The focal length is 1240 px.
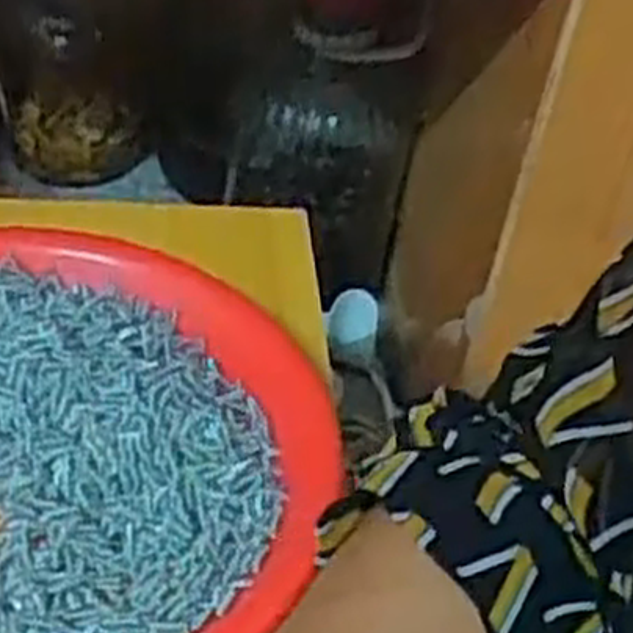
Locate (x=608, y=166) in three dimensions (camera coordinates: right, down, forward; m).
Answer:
(0.174, -0.088, 0.796)

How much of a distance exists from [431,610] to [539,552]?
0.039m

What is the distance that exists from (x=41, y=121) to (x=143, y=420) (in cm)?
96.7

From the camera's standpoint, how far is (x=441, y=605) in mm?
329

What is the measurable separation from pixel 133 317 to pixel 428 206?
2.285ft

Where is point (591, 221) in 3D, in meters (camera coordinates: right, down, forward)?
(0.170, -0.058, 0.821)

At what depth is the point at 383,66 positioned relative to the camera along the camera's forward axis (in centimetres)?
109.1

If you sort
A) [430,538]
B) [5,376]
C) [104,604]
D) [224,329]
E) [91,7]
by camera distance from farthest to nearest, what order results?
[91,7], [224,329], [5,376], [104,604], [430,538]

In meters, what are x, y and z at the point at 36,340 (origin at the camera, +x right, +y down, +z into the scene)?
(-0.102, 0.009, 0.449)

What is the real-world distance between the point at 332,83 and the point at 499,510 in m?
0.802

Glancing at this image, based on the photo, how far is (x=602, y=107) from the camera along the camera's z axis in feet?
2.515

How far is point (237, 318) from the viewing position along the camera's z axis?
497mm

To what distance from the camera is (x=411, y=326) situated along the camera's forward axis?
1228 millimetres

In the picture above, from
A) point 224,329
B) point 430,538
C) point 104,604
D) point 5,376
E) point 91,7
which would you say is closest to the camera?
point 430,538

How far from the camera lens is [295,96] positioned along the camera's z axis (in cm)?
112.0

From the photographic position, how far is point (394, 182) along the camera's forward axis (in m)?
1.186

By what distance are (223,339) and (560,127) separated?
0.349 m

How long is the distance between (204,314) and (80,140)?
0.922m

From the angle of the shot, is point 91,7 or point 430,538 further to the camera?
point 91,7

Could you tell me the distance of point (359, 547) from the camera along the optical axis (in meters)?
0.336

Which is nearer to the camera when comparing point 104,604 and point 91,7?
point 104,604

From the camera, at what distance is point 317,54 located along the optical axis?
42.96 inches

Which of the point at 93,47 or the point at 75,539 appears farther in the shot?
the point at 93,47
